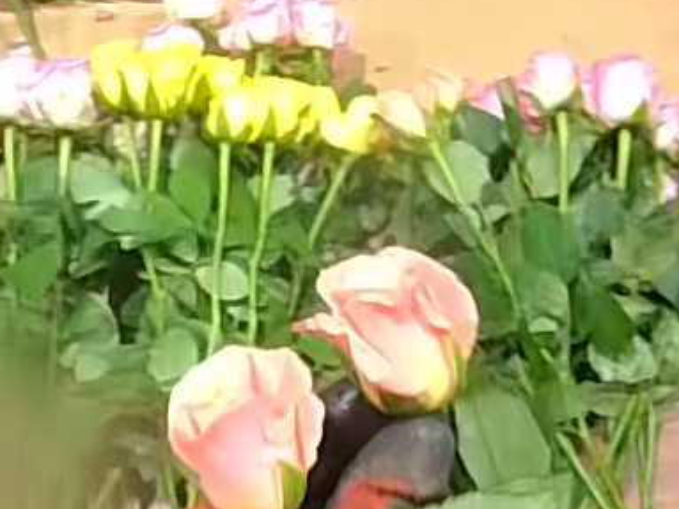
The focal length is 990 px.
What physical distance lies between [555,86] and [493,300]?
6.23 inches

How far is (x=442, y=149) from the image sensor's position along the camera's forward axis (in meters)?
0.645

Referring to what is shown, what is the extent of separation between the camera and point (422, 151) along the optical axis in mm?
642

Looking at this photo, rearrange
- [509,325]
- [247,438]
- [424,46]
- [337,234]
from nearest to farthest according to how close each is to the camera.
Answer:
[247,438]
[509,325]
[337,234]
[424,46]

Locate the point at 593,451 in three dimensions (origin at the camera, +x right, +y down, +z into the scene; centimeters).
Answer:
(15.1, 11.8, 59.3)

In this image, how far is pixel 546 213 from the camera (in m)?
0.628

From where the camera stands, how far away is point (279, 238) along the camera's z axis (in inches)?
25.28

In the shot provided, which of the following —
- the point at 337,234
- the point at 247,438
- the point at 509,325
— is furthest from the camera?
the point at 337,234

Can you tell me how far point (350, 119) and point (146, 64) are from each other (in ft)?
0.492

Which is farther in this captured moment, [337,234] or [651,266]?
[337,234]

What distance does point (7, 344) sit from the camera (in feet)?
1.899

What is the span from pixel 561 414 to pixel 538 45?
0.342 metres

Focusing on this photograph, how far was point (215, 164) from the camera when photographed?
643 mm

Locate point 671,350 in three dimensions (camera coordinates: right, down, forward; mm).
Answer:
(210, 61, 633)

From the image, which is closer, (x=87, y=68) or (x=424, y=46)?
(x=87, y=68)

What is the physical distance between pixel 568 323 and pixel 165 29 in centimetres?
37.8

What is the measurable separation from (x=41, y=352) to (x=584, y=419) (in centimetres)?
32.8

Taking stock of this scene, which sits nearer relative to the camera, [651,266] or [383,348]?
[383,348]

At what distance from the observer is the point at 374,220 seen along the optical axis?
0.705m

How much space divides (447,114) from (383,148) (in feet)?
0.179

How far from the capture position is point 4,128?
64.6 cm

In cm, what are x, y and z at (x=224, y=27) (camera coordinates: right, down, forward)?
(-8.6, -17.0, 74.2)

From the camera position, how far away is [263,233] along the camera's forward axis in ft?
2.087
